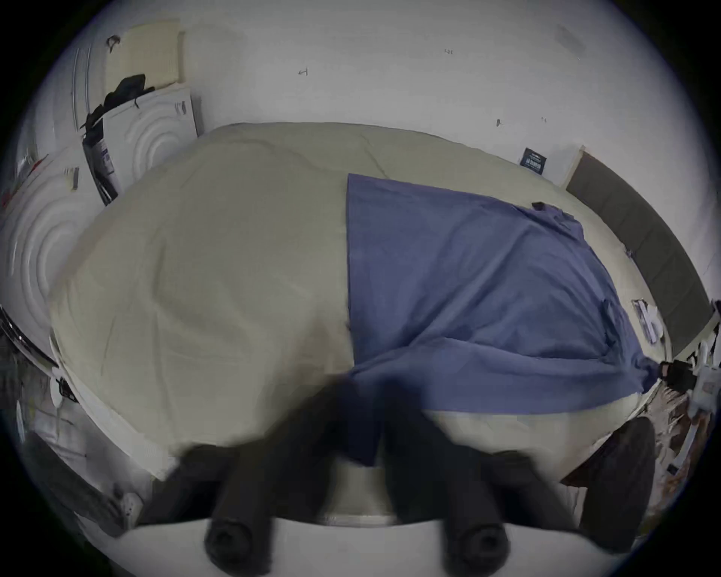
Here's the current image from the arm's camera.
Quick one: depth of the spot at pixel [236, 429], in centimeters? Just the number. 12
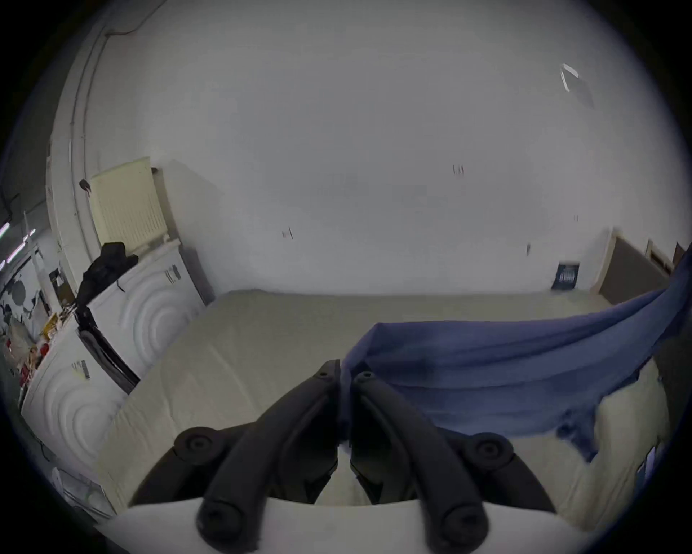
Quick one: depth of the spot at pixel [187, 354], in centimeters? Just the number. 57
